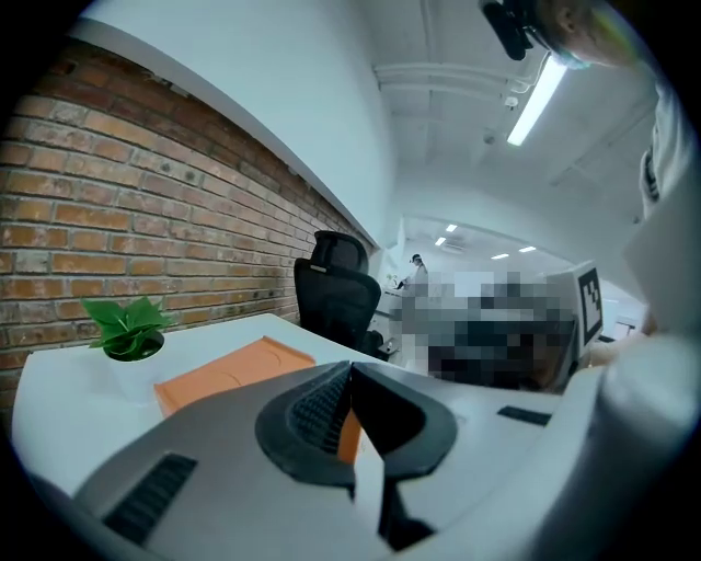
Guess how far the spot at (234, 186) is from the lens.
Around 50.2 cm

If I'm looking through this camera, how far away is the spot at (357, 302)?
Around 65.2 cm

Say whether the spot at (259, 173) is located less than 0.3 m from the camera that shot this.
No

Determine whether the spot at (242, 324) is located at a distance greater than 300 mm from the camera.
Yes

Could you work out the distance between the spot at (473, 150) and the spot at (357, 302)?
Around 309.6 cm

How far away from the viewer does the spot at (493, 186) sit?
Around 201.3 cm

